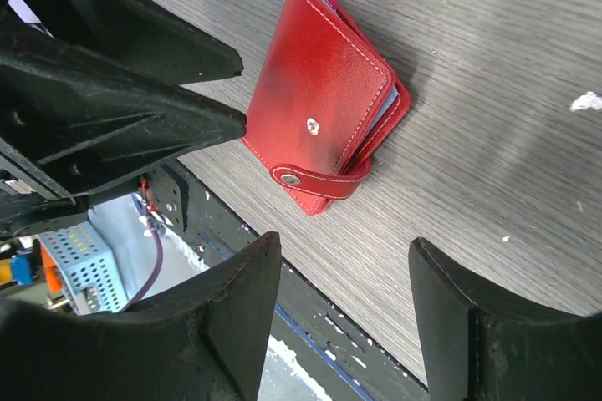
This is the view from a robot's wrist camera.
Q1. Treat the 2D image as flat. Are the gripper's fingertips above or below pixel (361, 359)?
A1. Above.

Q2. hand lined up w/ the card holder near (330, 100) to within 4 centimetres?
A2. Yes

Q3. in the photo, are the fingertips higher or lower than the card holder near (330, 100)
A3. Lower.

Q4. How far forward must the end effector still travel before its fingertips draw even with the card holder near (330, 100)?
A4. 6.3 centimetres.

